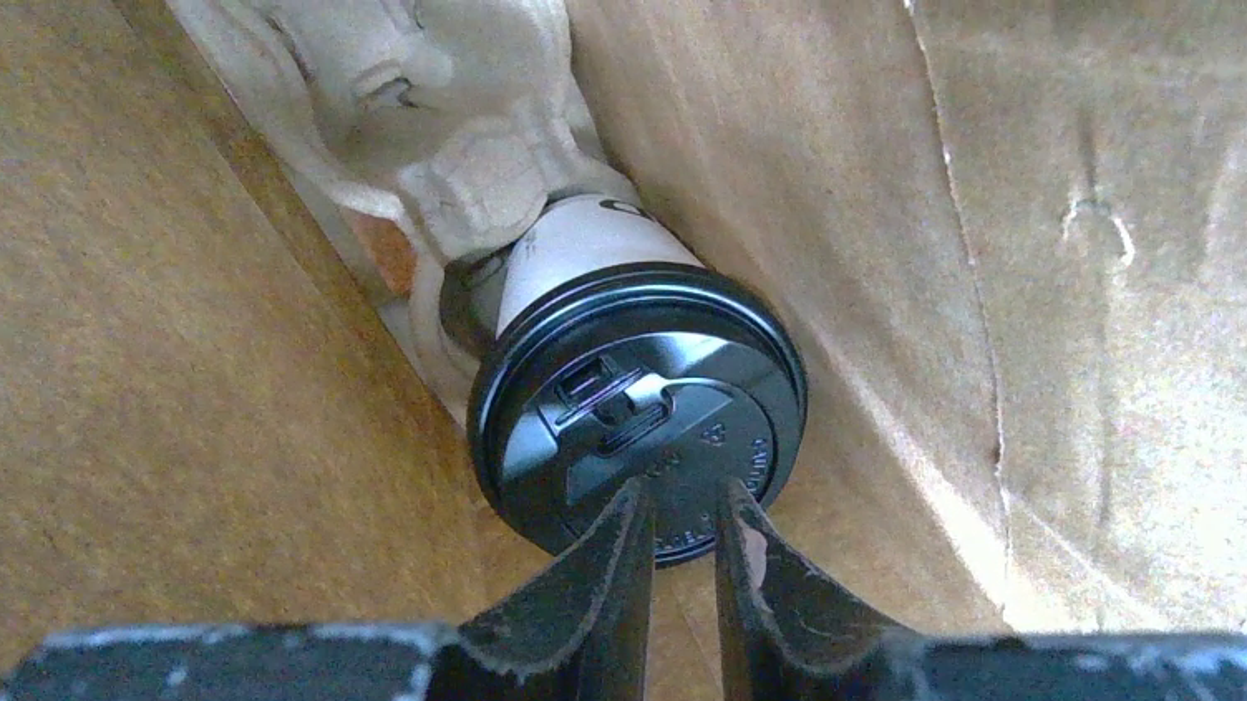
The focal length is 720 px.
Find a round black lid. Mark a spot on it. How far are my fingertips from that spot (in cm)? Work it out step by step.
Where the fingertips would meet: at (681, 490), depth ≈ 14.9 cm
Round black lid: at (642, 380), depth ≈ 17.3 cm
Ahead = object depth - fingertip depth = 17.3 - 14.9 = 2.4 cm
Right of the fingertips ≈ -1.0 cm
Down from the fingertips ≈ -2.3 cm
Distance = √(ahead² + right² + down²) = √(2.4² + (-1.0)² + (-2.3)²) = 3.5 cm
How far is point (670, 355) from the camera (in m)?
0.171
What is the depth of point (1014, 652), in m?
0.033
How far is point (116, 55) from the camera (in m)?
0.153
